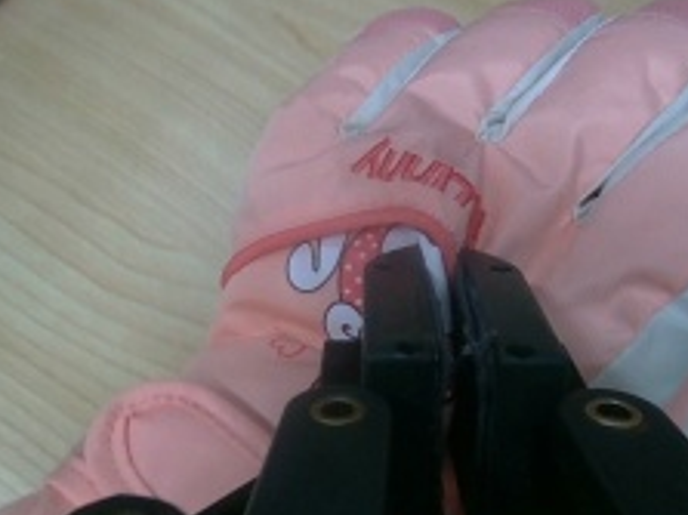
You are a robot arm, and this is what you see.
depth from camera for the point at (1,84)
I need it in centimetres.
Around 24.4 cm.
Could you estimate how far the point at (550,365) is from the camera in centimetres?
Maybe 7.5 cm.
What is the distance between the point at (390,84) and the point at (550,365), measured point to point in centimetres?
That's roughly 9.9 cm.
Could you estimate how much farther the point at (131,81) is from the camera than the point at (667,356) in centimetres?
The point at (131,81) sits 13.8 cm further back.
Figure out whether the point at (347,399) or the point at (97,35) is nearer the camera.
I'd say the point at (347,399).
